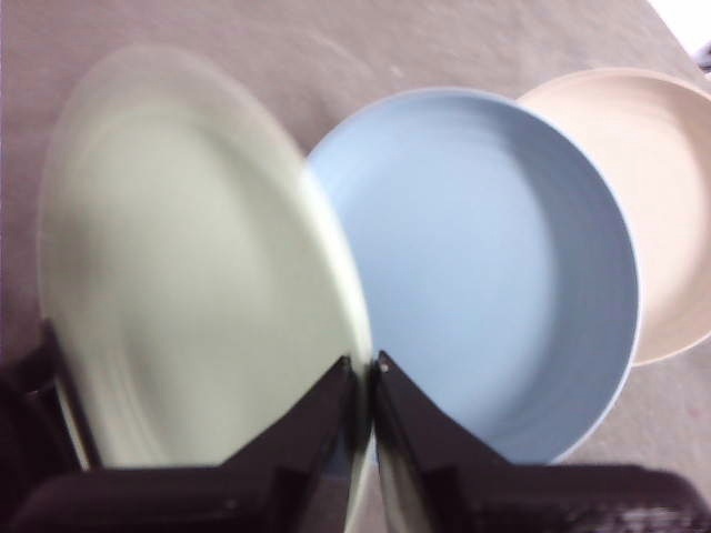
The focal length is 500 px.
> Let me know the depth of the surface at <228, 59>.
About 41.4 cm.
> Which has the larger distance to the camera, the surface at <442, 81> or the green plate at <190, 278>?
The surface at <442, 81>.
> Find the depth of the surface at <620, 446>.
About 39.8 cm.
